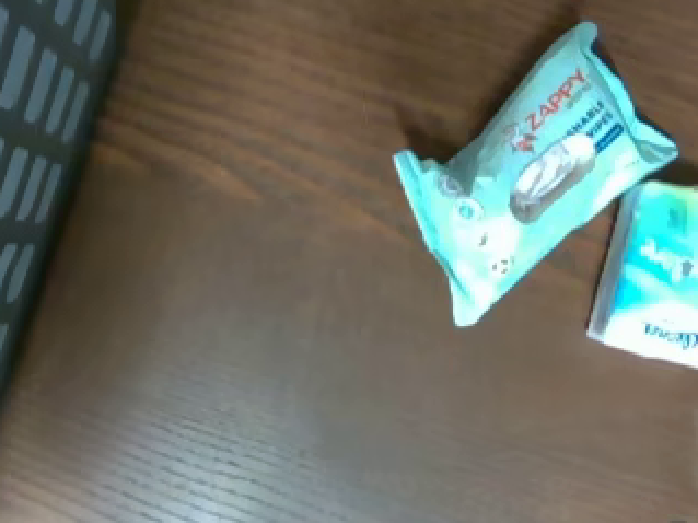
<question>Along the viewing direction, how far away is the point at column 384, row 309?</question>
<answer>Around 13.5 inches</answer>
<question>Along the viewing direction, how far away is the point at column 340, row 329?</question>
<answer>Around 13.5 inches</answer>
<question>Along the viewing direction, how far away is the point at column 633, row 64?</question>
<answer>Around 13.7 inches</answer>
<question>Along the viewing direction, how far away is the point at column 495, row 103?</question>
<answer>Around 13.7 inches</answer>
